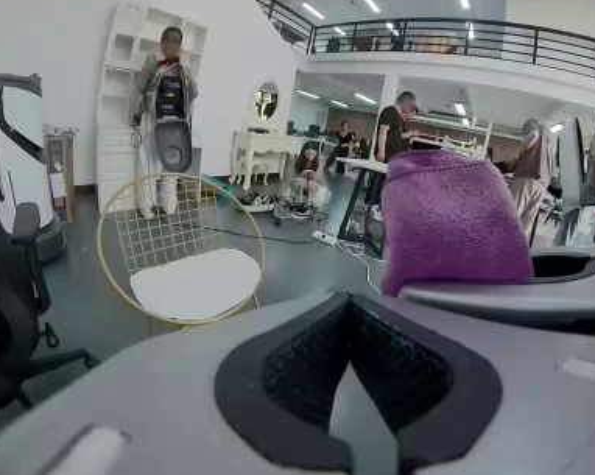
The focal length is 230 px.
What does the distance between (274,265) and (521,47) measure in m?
4.881

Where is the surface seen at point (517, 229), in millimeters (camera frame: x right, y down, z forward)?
(95, 2, 77)

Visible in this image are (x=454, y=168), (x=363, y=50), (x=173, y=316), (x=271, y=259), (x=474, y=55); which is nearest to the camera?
(x=454, y=168)

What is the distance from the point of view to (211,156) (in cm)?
285.8

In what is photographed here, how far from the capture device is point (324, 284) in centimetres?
156.0

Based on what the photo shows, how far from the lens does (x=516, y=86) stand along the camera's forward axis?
2.081m

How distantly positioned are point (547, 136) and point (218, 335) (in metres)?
2.363

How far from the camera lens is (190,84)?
5.383 feet

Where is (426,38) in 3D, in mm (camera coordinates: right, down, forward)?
(2281, -3628, 2894)

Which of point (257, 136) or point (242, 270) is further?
point (257, 136)

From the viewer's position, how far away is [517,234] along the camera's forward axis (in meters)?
0.077

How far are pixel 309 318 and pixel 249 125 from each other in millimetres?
3293

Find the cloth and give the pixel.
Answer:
(450,218)

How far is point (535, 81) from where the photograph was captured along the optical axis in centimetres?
184.5

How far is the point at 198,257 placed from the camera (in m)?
0.886

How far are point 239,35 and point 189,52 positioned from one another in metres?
0.767

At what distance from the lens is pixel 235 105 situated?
2751 millimetres

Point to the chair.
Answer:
(181, 253)

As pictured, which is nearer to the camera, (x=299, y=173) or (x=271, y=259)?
(x=271, y=259)
